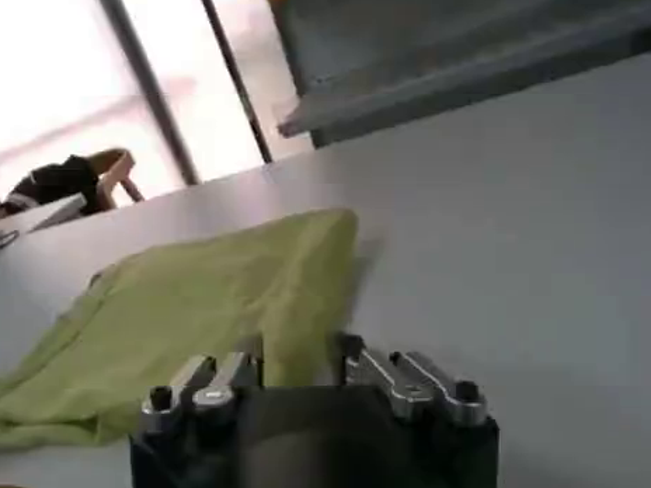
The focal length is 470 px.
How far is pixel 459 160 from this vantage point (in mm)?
439

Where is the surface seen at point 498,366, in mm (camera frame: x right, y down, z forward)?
(78, 56, 217)

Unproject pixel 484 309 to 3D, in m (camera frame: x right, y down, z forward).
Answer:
(0.084, 0.035, 0.253)

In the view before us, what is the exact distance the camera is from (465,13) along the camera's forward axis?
133.1cm

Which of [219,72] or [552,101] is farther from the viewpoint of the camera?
[219,72]

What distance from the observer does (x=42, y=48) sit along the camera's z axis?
1.889 m

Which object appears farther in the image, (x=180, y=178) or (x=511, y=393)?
(x=180, y=178)

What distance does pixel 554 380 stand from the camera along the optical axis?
201 mm

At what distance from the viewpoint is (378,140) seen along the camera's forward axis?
0.577m

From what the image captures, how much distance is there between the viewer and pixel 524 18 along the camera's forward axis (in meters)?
1.232

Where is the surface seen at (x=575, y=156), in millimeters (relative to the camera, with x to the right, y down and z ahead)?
(191, -67, 372)

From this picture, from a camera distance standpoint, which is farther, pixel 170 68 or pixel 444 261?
pixel 170 68

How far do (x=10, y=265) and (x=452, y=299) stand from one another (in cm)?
69.0

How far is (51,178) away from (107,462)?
192.4cm

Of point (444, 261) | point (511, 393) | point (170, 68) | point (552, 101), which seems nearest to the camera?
point (511, 393)

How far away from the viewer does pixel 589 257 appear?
263 millimetres

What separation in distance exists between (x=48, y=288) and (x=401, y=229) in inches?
16.63

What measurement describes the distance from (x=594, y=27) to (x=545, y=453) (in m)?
1.056

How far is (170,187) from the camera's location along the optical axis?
211.3cm

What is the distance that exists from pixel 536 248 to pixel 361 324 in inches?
4.46

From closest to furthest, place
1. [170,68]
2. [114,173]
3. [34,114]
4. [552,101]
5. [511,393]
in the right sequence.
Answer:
1. [511,393]
2. [552,101]
3. [114,173]
4. [170,68]
5. [34,114]

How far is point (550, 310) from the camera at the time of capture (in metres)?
0.237

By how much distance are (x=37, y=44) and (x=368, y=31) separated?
146.1 cm
